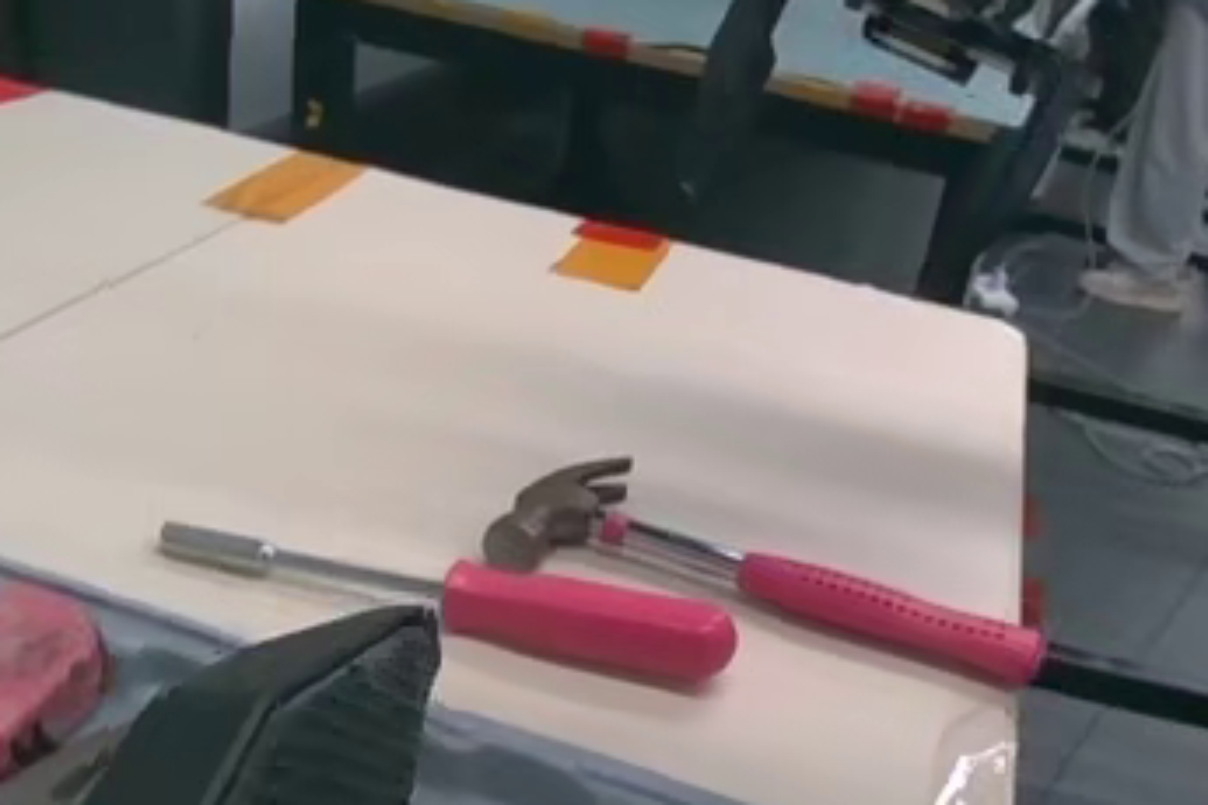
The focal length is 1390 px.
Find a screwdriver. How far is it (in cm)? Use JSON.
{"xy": [660, 638], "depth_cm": 39.7}
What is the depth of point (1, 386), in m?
0.476
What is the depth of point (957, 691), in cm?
43.2
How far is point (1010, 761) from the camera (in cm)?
40.6
